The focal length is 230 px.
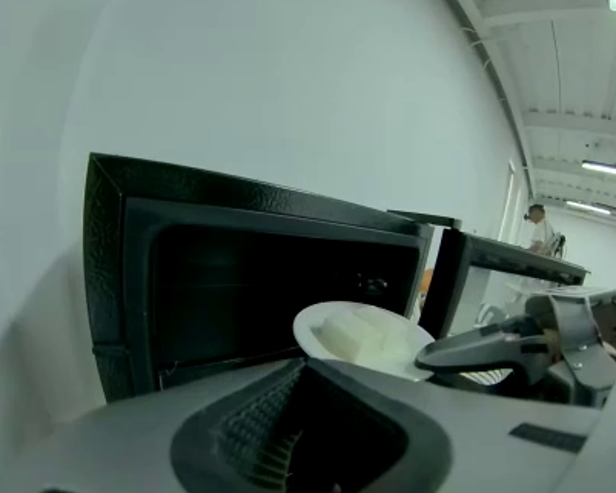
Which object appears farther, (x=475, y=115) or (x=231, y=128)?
(x=475, y=115)

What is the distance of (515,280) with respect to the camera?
0.298 metres

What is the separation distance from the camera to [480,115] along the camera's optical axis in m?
1.435

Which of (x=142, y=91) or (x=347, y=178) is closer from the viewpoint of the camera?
(x=142, y=91)

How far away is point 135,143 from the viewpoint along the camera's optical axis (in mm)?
426

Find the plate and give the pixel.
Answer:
(366, 334)

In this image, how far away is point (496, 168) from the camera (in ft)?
6.212

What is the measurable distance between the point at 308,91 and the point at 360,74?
260 mm

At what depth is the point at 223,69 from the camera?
0.486 metres

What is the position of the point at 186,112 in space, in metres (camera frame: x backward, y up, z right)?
(-0.472, 0.320, -0.289)

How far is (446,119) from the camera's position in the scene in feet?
3.704

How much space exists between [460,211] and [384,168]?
97.1 centimetres

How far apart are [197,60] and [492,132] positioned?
7.762 ft

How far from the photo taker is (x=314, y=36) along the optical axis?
590 mm

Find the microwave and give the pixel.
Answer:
(245, 303)

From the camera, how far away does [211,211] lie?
12.5 cm

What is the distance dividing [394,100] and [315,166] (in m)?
0.509

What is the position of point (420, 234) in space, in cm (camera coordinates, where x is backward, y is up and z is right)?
(-27.5, 1.6, 14.1)

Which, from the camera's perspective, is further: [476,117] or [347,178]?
[476,117]
